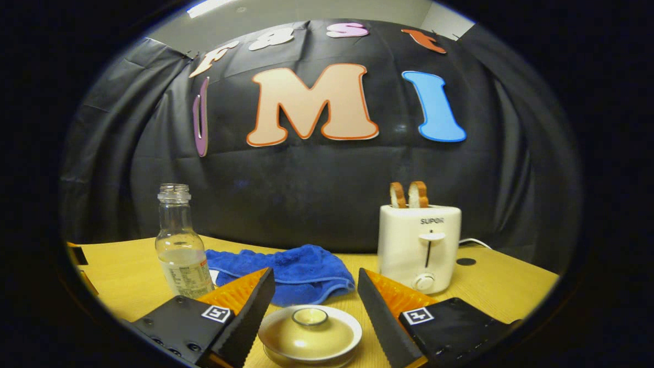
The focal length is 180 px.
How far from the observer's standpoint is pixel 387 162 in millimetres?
448

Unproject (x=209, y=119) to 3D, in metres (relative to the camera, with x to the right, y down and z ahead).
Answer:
(-0.444, -0.289, 0.517)

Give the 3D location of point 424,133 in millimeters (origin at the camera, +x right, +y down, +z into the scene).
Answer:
(277, -167, 425)

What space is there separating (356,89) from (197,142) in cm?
61.9

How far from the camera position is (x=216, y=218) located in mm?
545

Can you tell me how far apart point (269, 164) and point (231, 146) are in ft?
0.554

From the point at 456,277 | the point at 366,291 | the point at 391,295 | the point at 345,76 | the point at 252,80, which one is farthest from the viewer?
the point at 252,80

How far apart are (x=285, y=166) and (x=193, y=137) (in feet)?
1.556

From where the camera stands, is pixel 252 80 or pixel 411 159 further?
pixel 252 80

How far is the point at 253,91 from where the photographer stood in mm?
492

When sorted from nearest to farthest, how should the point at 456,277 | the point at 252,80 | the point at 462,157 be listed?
1. the point at 456,277
2. the point at 462,157
3. the point at 252,80

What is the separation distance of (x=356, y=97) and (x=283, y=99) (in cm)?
21.9

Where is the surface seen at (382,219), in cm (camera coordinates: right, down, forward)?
(10.9, 7.7, 32.0)

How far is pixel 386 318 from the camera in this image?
6.4 centimetres

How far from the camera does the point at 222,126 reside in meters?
0.511

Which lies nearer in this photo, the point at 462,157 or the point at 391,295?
the point at 391,295

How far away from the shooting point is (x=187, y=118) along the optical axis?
0.565 meters

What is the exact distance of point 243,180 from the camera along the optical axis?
1.673ft

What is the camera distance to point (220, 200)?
53.3 cm

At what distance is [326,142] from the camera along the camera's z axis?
465mm

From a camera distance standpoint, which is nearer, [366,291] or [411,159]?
[366,291]

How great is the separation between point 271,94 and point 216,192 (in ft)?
1.386

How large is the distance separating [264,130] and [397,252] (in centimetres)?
48.2
